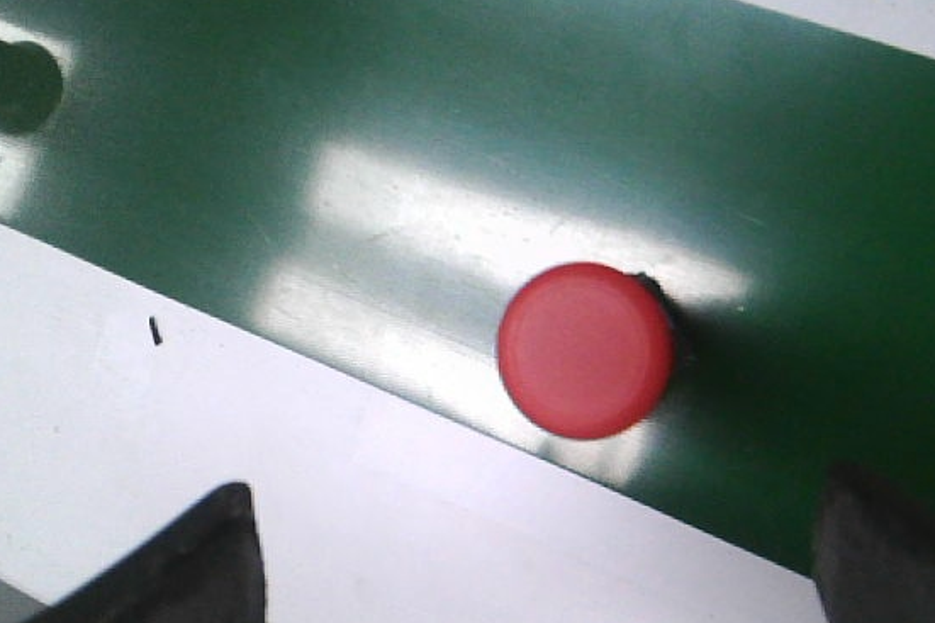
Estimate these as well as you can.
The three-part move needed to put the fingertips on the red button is 1 cm right, 1 cm up and 4 cm forward.
